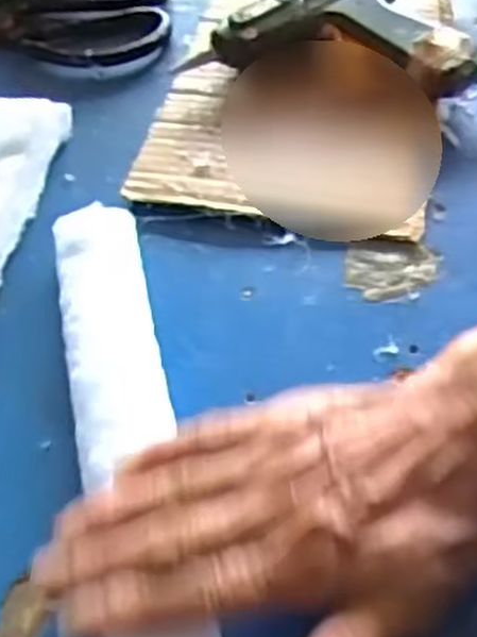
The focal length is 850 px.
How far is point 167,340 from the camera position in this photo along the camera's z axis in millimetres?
370

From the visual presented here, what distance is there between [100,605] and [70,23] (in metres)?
0.360

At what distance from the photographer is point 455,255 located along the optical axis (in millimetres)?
384

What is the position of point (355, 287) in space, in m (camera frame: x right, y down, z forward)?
(0.053, -0.014, 0.378)

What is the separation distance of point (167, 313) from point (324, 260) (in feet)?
0.248

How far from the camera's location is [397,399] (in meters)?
0.299

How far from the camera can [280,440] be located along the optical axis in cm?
29.9

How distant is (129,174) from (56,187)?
0.037 meters

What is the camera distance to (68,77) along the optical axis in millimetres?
489

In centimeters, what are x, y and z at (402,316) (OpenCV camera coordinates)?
(7.2, -0.1, 36.7)

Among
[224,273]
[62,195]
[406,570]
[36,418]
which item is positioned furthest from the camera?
[62,195]

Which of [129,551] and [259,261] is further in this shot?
[259,261]

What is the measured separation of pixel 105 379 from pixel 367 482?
115 mm

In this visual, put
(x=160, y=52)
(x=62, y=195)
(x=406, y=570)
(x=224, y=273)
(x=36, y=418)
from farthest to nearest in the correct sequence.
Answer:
(x=160, y=52) → (x=62, y=195) → (x=224, y=273) → (x=36, y=418) → (x=406, y=570)

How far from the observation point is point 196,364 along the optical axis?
0.366 m

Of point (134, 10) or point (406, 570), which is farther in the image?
point (134, 10)

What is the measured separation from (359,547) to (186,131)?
0.249 meters

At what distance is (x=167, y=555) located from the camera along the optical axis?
0.919ft

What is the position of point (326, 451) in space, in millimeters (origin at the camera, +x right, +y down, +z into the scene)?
(30, 45, 291)

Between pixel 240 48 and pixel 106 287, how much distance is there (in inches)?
6.43

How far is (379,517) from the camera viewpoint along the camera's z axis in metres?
0.276

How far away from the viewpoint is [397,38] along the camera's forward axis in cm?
43.3

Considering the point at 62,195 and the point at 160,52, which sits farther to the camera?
the point at 160,52
